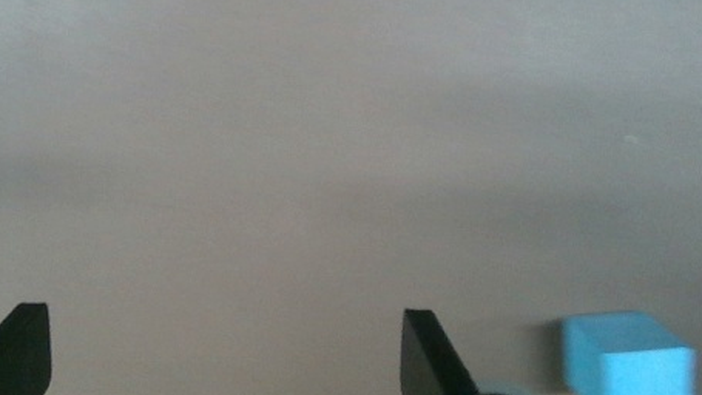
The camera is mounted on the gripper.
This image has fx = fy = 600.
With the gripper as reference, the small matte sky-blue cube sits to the right.
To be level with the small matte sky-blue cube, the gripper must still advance 252 millimeters.
